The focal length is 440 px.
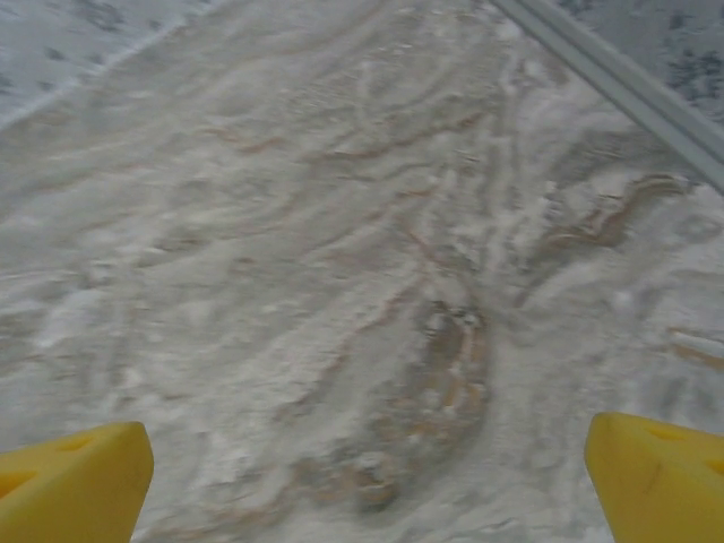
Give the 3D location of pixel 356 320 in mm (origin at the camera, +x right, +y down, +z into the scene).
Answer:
(-3, 25, 231)

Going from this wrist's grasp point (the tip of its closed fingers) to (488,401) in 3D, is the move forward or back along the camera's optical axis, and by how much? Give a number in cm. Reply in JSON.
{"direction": "forward", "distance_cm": 10.6}

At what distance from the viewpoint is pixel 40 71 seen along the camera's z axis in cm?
39.8

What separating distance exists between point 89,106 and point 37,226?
0.118 metres

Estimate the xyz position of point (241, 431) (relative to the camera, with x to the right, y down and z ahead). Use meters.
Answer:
(-0.061, 0.080, 0.221)

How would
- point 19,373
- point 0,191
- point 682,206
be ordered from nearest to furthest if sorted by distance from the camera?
1. point 682,206
2. point 19,373
3. point 0,191

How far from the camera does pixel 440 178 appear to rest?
25.6 cm

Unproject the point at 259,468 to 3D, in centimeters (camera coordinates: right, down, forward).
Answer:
(-5.0, 9.4, 21.1)

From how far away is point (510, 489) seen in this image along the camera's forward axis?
18.2cm

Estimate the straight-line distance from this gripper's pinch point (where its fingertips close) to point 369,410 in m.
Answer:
0.121

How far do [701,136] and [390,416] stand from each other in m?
0.239

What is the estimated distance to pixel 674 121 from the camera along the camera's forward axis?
25.9cm

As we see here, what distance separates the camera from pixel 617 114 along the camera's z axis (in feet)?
0.804

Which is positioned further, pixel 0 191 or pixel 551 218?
pixel 0 191

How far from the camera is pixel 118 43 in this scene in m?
0.406

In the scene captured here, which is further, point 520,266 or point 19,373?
point 19,373

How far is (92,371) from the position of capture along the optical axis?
0.845 feet

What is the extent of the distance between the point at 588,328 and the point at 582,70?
0.167 meters

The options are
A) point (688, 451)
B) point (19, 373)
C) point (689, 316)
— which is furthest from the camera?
point (19, 373)

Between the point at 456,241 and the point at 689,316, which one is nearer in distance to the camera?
the point at 689,316

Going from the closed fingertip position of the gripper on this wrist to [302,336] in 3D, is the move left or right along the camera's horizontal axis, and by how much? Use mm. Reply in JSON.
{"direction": "left", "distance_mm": 33}

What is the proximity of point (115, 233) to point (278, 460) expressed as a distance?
0.196 m

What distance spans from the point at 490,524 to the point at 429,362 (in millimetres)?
71

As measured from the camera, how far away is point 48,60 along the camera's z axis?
39.4 centimetres

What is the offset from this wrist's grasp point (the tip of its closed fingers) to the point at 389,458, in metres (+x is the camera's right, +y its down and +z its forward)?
(0.011, 0.049, 0.106)

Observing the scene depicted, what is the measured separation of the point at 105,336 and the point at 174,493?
107mm

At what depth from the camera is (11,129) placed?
387 millimetres
